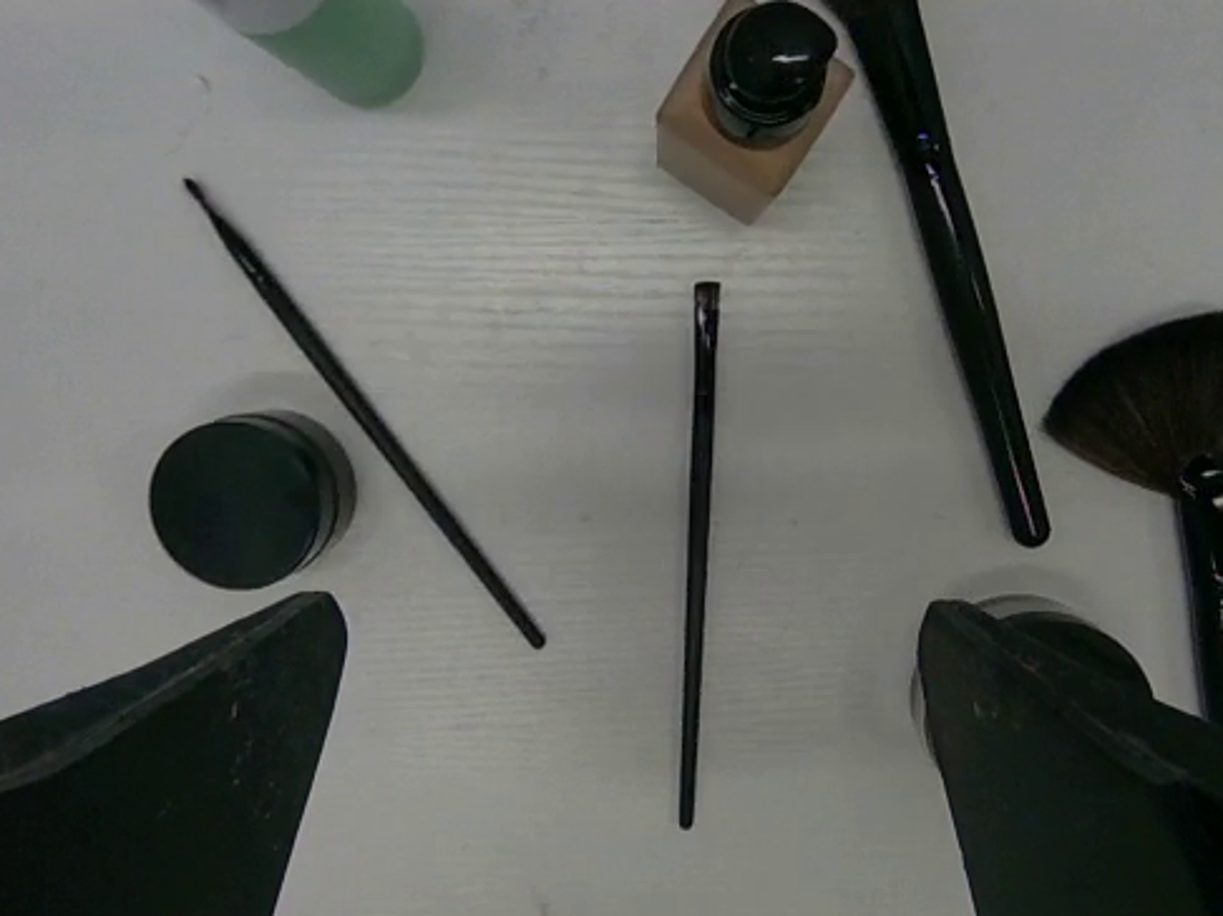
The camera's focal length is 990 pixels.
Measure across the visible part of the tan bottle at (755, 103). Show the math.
Real size ~ 3.0 cm
Endpoints: (688, 60), (813, 140)
Size in the image = sqrt((813 - 688)**2 + (140 - 60)**2) = 148 px
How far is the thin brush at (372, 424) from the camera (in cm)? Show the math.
Real size ~ 16.1 cm
Endpoints: (187, 180), (539, 645)
Size in the image = sqrt((539 - 187)**2 + (645 - 180)**2) = 583 px
Depth = focal length * real size / size in the image = 990 * 16.1 / 583 = 27.3 cm
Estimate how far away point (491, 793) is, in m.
0.299
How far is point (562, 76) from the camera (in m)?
0.263
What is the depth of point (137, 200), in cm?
26.8
